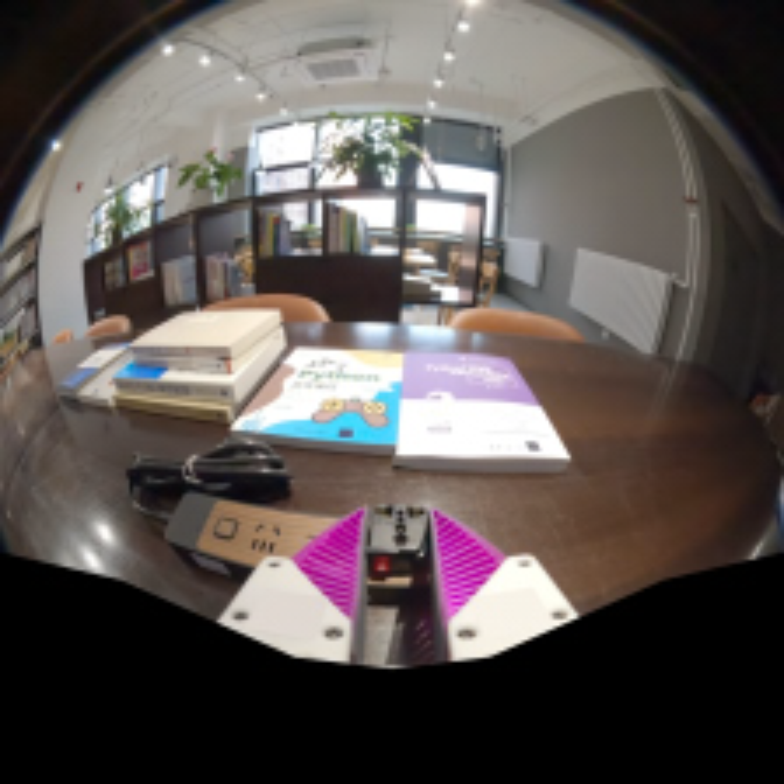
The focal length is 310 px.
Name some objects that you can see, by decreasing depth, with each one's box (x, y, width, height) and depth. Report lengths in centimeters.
white radiator: [504, 238, 38, 49]; 426.8 cm
white radiator: [570, 248, 102, 106]; 200.1 cm
dark wooden bookshelf: [84, 186, 402, 140]; 144.5 cm
green potted plant: [178, 147, 64, 49]; 131.3 cm
green potted plant: [318, 112, 106, 77]; 118.4 cm
brown chair: [203, 294, 129, 28]; 77.1 cm
brown chair: [448, 308, 136, 35]; 74.6 cm
thick book: [231, 346, 171, 109]; 38.6 cm
thick book: [133, 308, 147, 56]; 38.2 cm
thick book: [392, 354, 178, 118]; 36.3 cm
thick book: [116, 392, 122, 32]; 34.2 cm
thick book: [116, 329, 171, 77]; 33.8 cm

